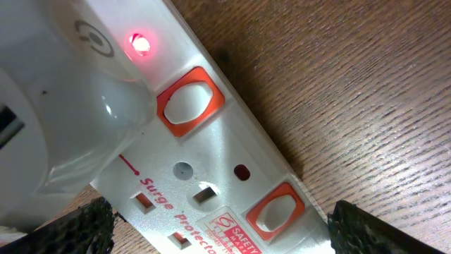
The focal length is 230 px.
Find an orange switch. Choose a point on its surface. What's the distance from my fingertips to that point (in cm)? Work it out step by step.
Where the fingertips would meet: pixel (223, 210), depth ≈ 9.5 cm
Orange switch: pixel (271, 216), depth ≈ 8.8 cm
Forward = object depth - fingertip depth = 8.8 - 9.5 = -0.7 cm
Right of the fingertips ≈ 1.9 cm
Down from the fingertips ≈ 0.0 cm
Total distance = sqrt(forward^2 + right^2 + down^2) = sqrt((-0.7)^2 + 1.9^2 + 0.0^2) = 2.0 cm
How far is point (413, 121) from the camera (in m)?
0.10
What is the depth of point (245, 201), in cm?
8.6
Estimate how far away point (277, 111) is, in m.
0.10
